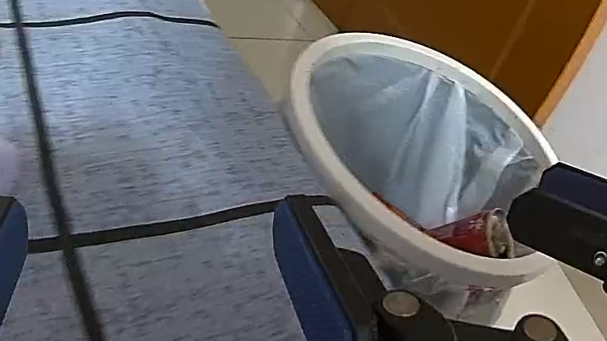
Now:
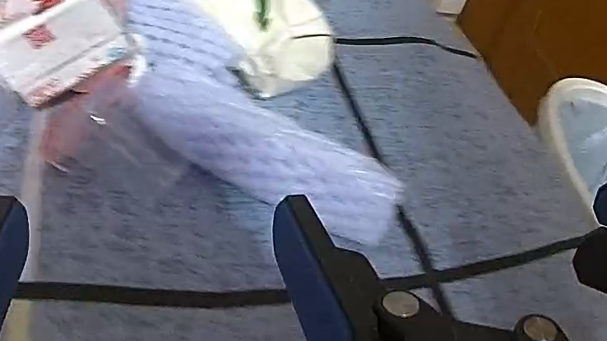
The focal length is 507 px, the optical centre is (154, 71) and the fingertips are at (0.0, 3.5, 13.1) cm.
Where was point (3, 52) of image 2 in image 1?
out of view
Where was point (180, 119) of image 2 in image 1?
out of view
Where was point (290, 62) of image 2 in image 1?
out of view
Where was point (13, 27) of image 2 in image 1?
out of view
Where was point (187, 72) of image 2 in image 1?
out of view
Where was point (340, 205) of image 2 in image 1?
out of view
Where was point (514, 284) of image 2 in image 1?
[177, 249]
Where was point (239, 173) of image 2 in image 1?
out of view
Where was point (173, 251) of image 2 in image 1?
out of view
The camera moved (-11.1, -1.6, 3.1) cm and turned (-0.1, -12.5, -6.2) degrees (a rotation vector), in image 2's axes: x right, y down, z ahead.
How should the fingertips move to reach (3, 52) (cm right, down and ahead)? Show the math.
In image 1: out of view, so can't triangulate
Depth by eye ≈ 18.5 cm
Right of the camera ≈ -5.7 cm
Down from the camera ≈ -0.7 cm
From the fingertips = (right, down, depth) - fingertips = (-5.7, -0.7, 18.5) - (0.0, 3.5, 13.1) = (-5.7, -4.2, 5.4) cm
If I closed now, would that point be between the fingertips? no
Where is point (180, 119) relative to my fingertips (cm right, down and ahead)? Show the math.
In image 1: out of view, so can't triangulate
Depth by eye ≈ 19.5 cm
Right of the camera = (x - centre x) · depth / focal length = (180 - 154) · 19.5 / 507 = 1.0 cm
Down from the camera = (y - centre y) · depth / focal length = (119 - 71) · 19.5 / 507 = 1.8 cm
From the fingertips = (right, down, depth) - fingertips = (1.0, 1.8, 19.5) - (0.0, 3.5, 13.1) = (1.0, -1.7, 6.4) cm
If I closed now, would that point be between the fingertips? no
